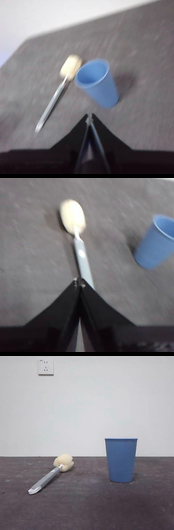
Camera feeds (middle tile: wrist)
[INFO] the brush at pixel 77,240 offset from fingertips along pointing direction: 12.2 in.
[INFO] fingertips to the cup at pixel 160,241 along approach axis: 11.5 in.
[INFO] side offset from the gripper to the cup at pixel 160,241: 6.5 in right.
